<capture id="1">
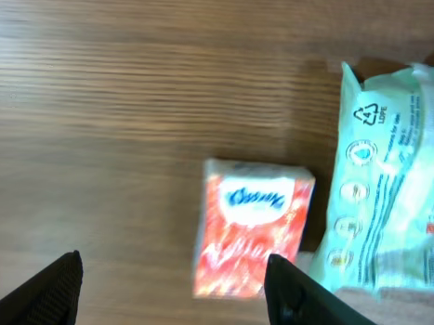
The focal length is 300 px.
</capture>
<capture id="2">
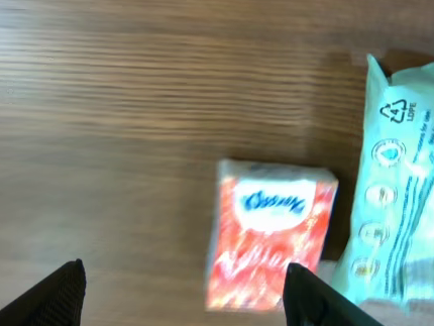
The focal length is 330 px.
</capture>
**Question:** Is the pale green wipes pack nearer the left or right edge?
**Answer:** right

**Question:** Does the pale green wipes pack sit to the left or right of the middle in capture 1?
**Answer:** right

